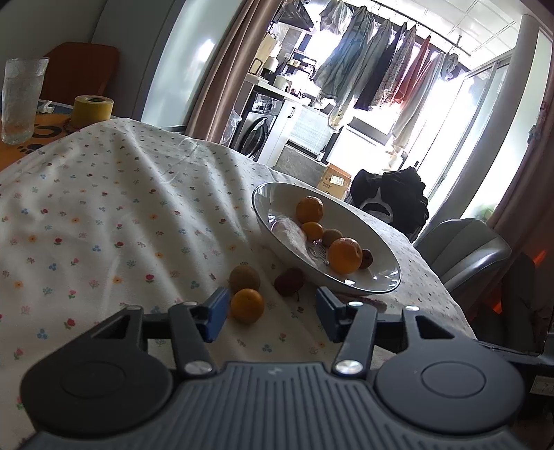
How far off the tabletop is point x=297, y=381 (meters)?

0.097 m

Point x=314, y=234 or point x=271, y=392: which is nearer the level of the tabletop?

point x=314, y=234

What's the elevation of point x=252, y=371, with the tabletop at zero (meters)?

0.091 m

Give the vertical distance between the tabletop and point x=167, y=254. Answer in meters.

0.000 m

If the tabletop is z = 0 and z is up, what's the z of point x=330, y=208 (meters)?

0.028 m

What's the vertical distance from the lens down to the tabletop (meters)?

0.149 m

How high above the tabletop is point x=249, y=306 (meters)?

0.015 m

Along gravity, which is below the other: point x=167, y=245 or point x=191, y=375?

point x=167, y=245

